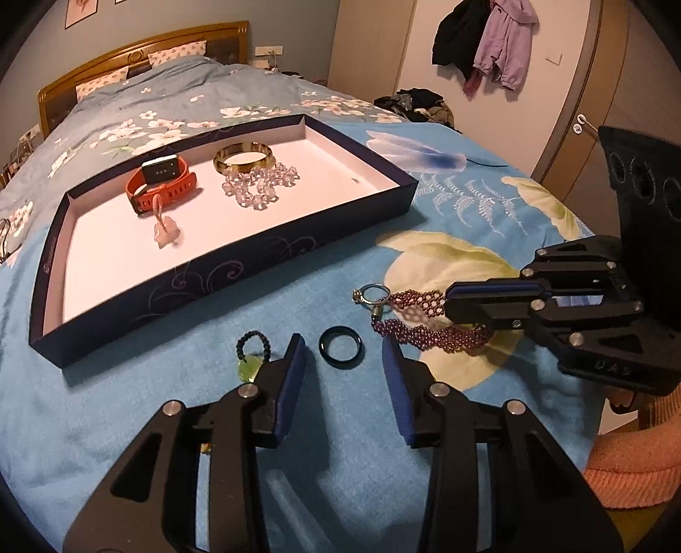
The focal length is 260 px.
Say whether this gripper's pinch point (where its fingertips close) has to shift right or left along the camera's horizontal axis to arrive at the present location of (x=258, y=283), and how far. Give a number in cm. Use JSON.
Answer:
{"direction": "left", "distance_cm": 4.9}

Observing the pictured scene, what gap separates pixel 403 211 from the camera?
0.695 feet

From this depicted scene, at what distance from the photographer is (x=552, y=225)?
10.61 inches

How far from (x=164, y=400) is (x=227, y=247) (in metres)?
0.086

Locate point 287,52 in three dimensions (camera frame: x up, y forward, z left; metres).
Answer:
(1.994, 1.678, 0.497)

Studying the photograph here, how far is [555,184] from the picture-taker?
41.27 inches

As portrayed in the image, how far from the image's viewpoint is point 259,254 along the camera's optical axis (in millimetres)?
143

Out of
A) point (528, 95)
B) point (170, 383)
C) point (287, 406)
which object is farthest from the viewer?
point (528, 95)

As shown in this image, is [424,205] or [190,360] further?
[424,205]

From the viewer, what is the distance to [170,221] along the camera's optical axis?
16.4 centimetres

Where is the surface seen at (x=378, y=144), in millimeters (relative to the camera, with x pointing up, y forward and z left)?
(170, 311, -46)

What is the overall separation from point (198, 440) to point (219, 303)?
0.286 ft

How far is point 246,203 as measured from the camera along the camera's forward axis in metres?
0.193

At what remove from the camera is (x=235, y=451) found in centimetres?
5.1

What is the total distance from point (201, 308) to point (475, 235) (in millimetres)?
221

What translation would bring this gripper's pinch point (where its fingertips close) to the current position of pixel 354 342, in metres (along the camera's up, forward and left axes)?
(-0.001, 0.005, -0.006)

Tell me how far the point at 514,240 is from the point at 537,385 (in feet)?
0.490

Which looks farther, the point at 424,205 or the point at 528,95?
the point at 528,95

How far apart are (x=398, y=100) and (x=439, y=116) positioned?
28.6cm

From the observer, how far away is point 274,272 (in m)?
0.157

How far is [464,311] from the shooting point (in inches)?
4.98

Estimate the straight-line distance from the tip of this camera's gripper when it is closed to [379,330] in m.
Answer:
0.023

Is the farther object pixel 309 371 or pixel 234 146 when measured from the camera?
pixel 234 146

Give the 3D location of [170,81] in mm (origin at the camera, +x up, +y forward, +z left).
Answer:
(1147, 966, 1028)

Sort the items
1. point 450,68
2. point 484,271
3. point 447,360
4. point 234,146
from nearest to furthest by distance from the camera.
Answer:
point 447,360 → point 484,271 → point 234,146 → point 450,68

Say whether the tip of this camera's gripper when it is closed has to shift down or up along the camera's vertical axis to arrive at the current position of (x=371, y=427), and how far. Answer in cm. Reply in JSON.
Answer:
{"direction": "down", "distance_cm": 3.7}

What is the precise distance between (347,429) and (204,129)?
612 mm
